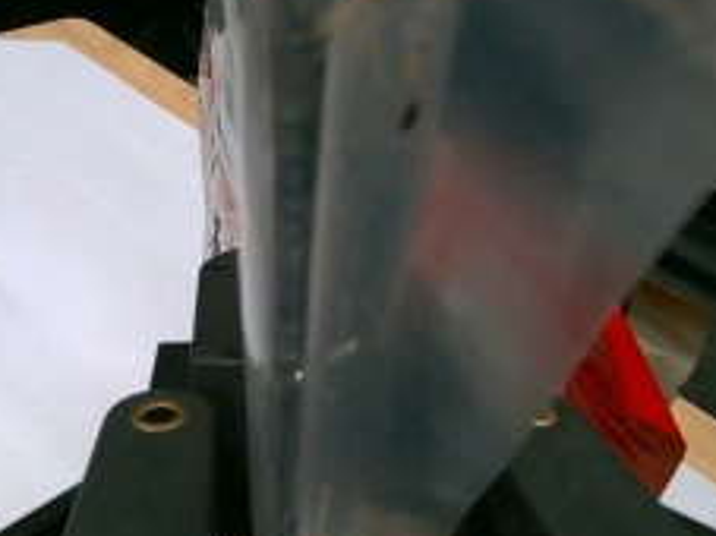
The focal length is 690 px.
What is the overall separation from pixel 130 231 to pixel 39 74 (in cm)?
24.2

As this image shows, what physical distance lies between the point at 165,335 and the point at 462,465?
36.4 cm

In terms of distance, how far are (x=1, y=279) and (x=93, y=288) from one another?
59 mm

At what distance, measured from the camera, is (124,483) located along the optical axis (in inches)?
2.43

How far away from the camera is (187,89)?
661mm

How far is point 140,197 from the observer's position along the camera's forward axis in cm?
50.4

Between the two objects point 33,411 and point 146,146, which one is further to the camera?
point 146,146

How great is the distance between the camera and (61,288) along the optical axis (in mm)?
417

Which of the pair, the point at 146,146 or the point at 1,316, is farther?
the point at 146,146

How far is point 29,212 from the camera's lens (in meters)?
0.460

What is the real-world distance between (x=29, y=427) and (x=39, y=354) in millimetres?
50

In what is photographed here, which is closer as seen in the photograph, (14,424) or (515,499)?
(515,499)

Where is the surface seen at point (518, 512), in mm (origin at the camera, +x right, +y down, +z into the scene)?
(15, 23, 67)

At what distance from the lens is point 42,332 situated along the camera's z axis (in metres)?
0.388

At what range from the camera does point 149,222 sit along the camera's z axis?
0.485m

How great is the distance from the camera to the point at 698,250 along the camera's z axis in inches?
76.74

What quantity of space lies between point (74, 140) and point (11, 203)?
0.314ft

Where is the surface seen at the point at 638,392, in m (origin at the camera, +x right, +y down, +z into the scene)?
(0.061, 0.028, 0.165)

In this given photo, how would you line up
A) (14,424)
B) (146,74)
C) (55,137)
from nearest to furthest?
(14,424) → (55,137) → (146,74)

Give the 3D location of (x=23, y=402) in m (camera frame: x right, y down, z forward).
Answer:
(-0.182, 0.074, 0.350)

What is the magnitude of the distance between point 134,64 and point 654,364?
1.903 feet

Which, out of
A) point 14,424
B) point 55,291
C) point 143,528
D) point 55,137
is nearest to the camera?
point 143,528

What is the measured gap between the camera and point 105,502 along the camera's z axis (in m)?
0.059
